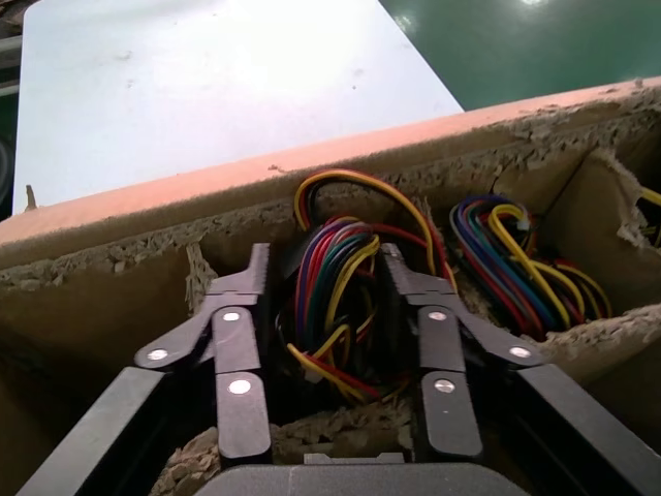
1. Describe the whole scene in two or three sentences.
A dark two-fingered gripper reaches into a worn cardboard container with compartments, its fingers on either side of a bundle of multicoloured wires. Another bundle of wires sits in the compartment to the right. Behind the container are a flat white surface and a shiny green area.
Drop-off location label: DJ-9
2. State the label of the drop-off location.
DJ-9
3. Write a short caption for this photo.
Gripper around a bundle of colourful wires
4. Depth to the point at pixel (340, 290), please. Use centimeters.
14.9 cm
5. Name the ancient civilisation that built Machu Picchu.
Machu Picchu was built by the Inca.
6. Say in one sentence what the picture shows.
The picture shows a gripper with its fingers around a bundle of coloured wires in a frayed cardboard container.
